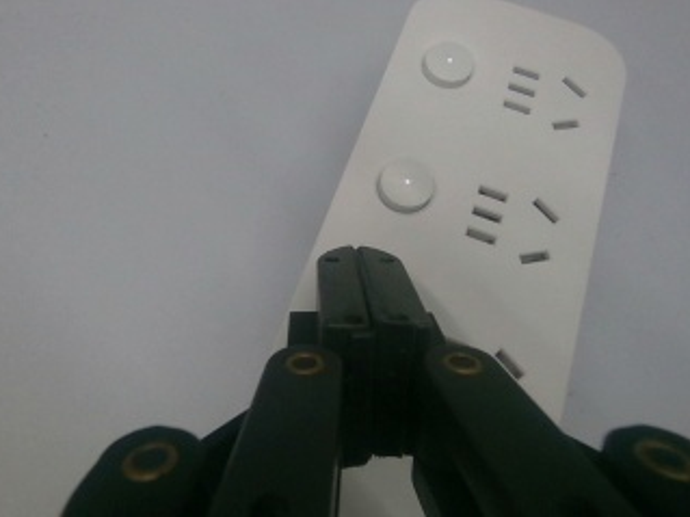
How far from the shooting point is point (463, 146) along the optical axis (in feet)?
0.42

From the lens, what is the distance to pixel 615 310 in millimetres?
154

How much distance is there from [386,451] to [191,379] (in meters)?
0.07

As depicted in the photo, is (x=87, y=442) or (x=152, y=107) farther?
(x=152, y=107)

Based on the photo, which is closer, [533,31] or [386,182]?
[386,182]

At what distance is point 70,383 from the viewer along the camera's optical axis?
12.6 centimetres

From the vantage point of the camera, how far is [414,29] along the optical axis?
0.457 feet

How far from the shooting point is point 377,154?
0.12 meters

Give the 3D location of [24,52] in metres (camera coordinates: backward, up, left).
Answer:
(-0.159, 0.074, 0.115)

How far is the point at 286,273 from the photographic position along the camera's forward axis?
144 mm

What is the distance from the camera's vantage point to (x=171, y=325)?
13.5 cm

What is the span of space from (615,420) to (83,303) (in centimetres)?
16.0

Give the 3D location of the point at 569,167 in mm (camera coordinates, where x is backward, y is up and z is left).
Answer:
(-129, 24, -59)

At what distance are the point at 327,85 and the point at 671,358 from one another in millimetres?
142

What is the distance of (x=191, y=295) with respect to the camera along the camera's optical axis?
13.8cm

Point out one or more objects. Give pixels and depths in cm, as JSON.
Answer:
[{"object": "white power strip", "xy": [483, 182], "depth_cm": 12.5}]

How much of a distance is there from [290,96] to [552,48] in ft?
0.27

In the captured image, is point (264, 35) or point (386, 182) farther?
point (264, 35)
